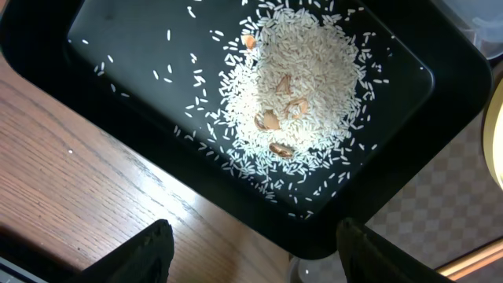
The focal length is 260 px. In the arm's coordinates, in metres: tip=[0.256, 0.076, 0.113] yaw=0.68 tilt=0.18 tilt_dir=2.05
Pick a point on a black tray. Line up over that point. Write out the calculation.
Black tray: at (435, 98)
Where the gripper would land: (247, 142)
Gap right in the picture ≈ 0.149 m
Gap up in the picture ≈ 0.038 m
Picture right, in the arm's axes = (cos(yaw), sin(yaw)) = (cos(0.68), sin(0.68)) = (0.778, 0.629)
Picture up, in the arm's axes = (-sin(yaw), cos(yaw)) = (-0.629, 0.778)
Move = gap right * picture right + gap up * picture up = 0.149 * (0.778, 0.629) + 0.038 * (-0.629, 0.778) = (0.092, 0.123) m
Target = tip + move = (0.256, 0.076) + (0.092, 0.123) = (0.348, 0.199) m
Length of the move = sqrt(0.092^2 + 0.123^2) = 0.154 m
Lined up already (within 0.02 m)? 0.154 >= 0.02, so no
